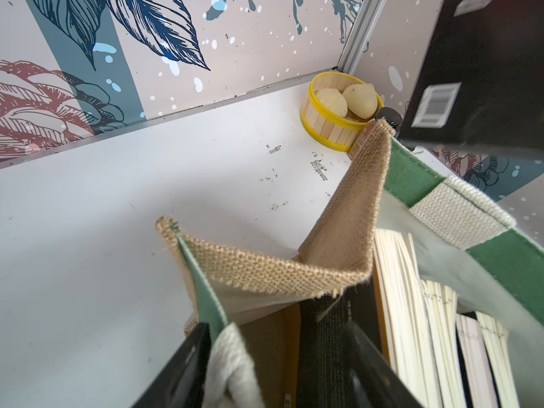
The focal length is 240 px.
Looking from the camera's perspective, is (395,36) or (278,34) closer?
(278,34)

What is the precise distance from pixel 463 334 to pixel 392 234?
0.07 m

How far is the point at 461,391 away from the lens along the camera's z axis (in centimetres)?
12.4

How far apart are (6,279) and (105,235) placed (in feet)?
0.32

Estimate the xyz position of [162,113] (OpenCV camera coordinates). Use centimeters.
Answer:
(-21.6, -16.7, 46.5)

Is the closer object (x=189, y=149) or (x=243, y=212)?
(x=243, y=212)

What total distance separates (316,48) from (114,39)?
45.9 cm

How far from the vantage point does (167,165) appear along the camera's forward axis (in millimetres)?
385

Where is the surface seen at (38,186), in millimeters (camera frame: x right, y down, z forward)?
(-321, -23, 326)

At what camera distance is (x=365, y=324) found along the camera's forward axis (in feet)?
0.42

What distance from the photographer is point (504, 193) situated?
1.737 feet

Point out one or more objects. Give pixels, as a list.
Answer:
- barcode (437, 106)

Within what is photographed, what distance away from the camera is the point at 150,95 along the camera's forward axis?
0.43 metres

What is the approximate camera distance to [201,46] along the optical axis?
16.85 inches

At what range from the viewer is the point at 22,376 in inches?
8.96

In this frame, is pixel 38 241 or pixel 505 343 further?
pixel 38 241

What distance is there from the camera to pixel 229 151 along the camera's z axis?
426 mm

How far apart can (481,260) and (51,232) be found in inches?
17.18
